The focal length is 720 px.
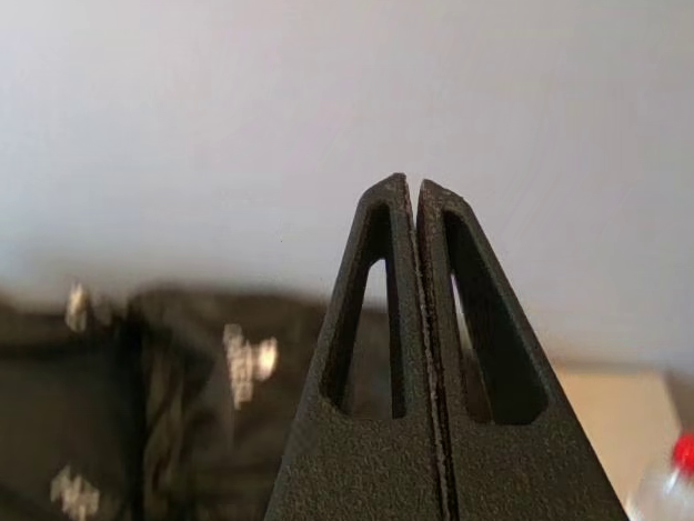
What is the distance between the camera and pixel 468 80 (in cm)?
66.2

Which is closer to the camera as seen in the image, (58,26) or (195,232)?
(58,26)

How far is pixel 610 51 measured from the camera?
2.086 ft

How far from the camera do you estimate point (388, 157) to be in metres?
0.719

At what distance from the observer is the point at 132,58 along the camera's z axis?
2.189 feet

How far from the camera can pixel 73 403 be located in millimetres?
669

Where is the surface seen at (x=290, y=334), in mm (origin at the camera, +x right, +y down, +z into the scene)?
(-60, 79, 777)

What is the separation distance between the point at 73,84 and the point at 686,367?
78.2cm

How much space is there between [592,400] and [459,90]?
1.403ft

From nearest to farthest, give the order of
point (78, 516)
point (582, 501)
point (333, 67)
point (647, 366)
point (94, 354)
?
point (582, 501), point (78, 516), point (333, 67), point (94, 354), point (647, 366)

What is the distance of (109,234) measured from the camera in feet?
2.668

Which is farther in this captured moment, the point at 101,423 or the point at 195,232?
the point at 195,232

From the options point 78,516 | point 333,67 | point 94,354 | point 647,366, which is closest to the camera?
point 78,516

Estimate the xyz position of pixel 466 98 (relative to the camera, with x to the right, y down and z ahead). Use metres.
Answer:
(0.113, -0.153, 0.674)

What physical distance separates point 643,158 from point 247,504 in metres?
0.512

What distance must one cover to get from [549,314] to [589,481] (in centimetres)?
80.6

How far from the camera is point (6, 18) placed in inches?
25.48

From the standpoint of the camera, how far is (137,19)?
2.100ft

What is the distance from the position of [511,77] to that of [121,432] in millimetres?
498

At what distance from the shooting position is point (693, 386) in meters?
0.927

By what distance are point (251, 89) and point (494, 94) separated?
0.230 metres

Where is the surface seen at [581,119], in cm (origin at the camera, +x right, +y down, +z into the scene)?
(22.5, -13.5, 68.3)

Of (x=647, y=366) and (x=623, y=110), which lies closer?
(x=623, y=110)
